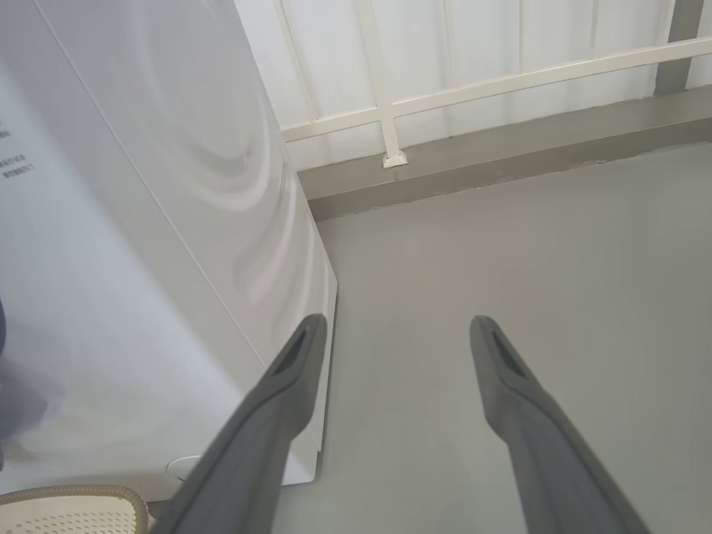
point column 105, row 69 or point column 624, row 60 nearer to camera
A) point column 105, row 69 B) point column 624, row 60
A) point column 105, row 69
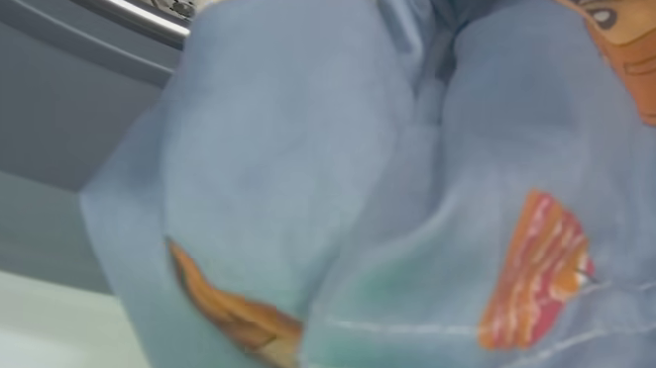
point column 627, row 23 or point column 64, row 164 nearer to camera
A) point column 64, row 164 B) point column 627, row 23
B) point column 627, row 23
